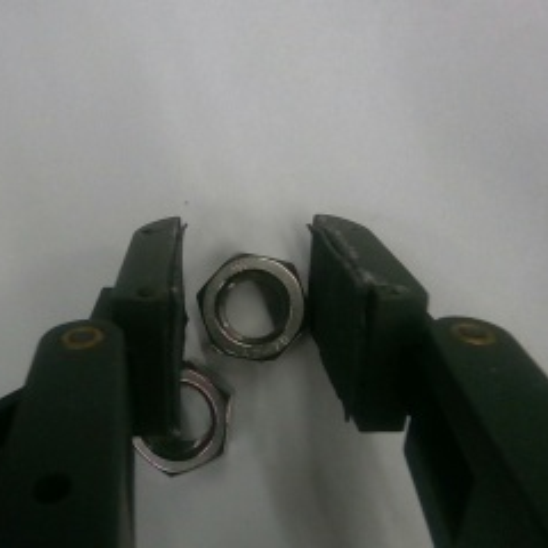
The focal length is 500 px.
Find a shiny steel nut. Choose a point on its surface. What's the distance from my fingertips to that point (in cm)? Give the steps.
Where the fingertips would meet: pixel (250, 302), depth: about 11.2 cm
Shiny steel nut: pixel (263, 270), depth: about 9.6 cm
Ahead = object depth - fingertip depth = 9.6 - 11.2 = -1.6 cm
Right of the fingertips: about 0.1 cm
Down from the fingertips: about -0.7 cm
Straight-line distance = sqrt(ahead^2 + right^2 + down^2) = sqrt((-1.6)^2 + 0.1^2 + (-0.7)^2) = 1.7 cm
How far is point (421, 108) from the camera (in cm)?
11.1
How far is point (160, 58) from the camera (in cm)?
11.9
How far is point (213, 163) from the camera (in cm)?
11.5
